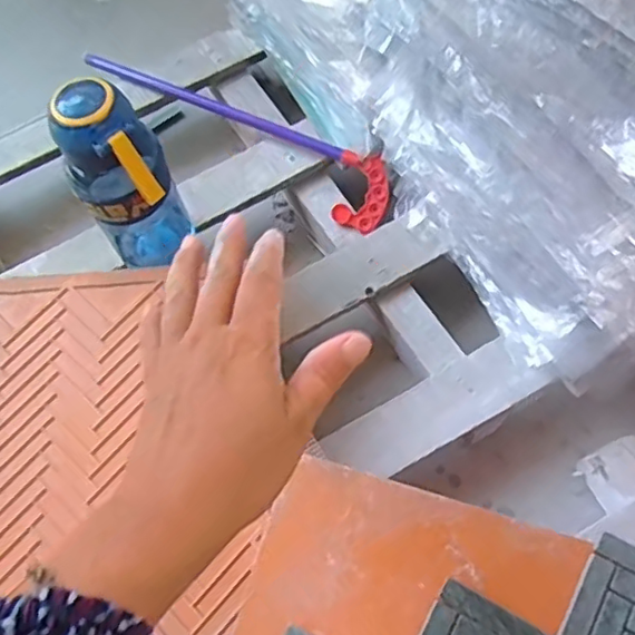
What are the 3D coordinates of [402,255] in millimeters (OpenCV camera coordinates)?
(88, -64, 695)

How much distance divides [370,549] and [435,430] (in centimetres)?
25.9

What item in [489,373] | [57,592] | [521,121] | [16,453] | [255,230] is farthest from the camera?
[255,230]

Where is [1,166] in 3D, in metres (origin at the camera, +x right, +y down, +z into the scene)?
(-0.355, -0.170, 0.752)

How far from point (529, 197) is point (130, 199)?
1.075ft

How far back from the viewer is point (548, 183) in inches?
18.30

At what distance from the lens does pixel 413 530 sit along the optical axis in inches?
15.28

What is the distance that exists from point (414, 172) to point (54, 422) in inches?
14.71

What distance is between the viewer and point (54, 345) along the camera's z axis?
58.0cm

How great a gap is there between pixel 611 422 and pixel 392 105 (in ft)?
1.281

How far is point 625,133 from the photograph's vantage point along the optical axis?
0.383 meters

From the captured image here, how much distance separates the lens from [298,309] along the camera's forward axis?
684mm

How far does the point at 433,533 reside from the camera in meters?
0.387

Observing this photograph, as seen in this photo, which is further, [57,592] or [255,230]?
[255,230]

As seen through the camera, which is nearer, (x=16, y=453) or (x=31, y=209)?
(x=16, y=453)

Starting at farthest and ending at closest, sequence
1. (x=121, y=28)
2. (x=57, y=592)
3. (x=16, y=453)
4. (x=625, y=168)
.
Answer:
1. (x=121, y=28)
2. (x=16, y=453)
3. (x=625, y=168)
4. (x=57, y=592)

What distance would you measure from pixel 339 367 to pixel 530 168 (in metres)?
0.268

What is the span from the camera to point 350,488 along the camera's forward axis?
0.398 m

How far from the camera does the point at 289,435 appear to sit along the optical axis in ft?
0.877

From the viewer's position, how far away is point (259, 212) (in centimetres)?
79.6

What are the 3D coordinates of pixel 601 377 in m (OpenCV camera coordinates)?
(0.264, 0.056, 0.624)

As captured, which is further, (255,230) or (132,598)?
(255,230)

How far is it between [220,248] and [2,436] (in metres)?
0.341
